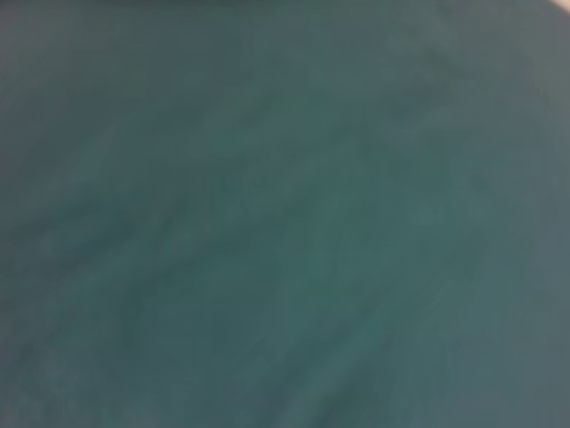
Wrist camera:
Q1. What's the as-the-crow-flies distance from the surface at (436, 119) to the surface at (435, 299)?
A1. 4.9 inches

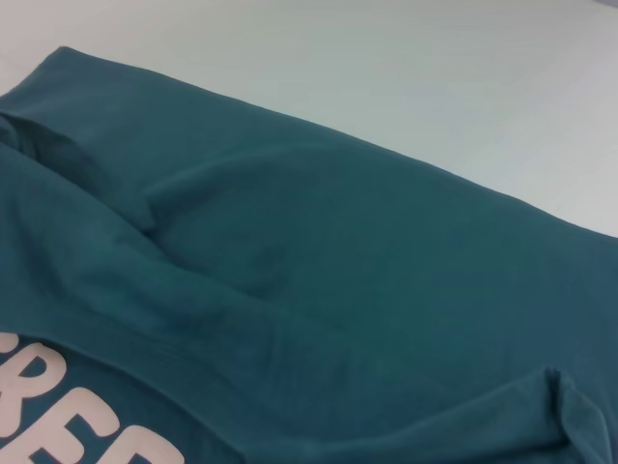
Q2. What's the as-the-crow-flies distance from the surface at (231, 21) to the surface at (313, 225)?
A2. 12.9 inches

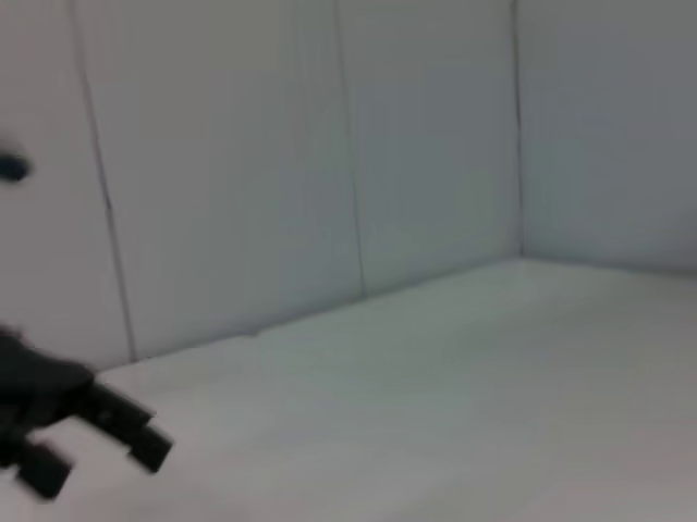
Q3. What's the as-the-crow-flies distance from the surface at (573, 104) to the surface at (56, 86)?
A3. 30.7 inches

